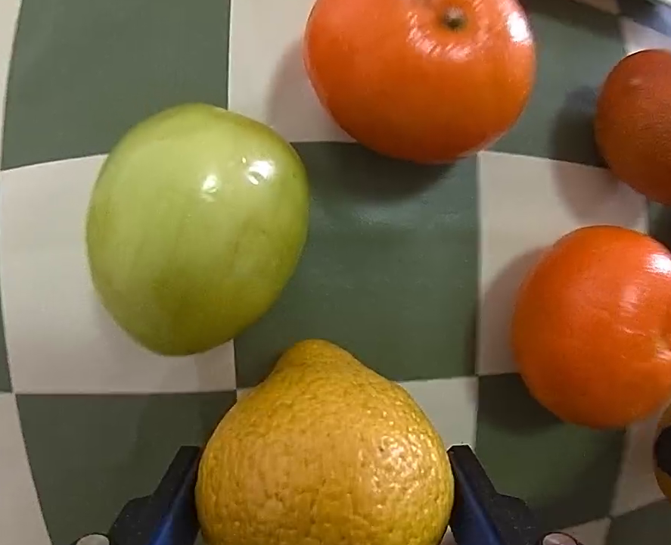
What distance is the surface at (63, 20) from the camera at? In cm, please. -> 12
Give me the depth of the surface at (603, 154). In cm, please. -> 14
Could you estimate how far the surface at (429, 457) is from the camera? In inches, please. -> 4
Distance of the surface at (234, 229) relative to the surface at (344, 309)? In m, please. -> 0.06
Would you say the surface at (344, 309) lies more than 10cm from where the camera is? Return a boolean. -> True
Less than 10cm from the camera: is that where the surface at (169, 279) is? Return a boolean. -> True
